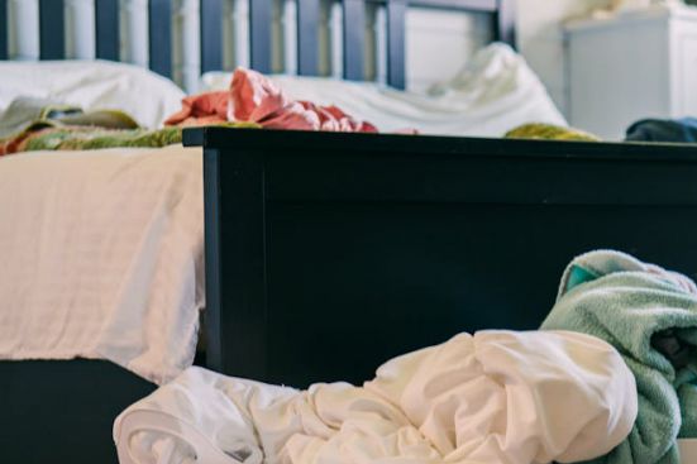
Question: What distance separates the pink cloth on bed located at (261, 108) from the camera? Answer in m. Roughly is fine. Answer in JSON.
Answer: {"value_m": 3.3}

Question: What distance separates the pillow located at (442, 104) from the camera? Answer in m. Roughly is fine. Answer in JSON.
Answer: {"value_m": 4.7}

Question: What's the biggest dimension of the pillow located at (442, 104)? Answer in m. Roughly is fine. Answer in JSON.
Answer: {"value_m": 0.7}

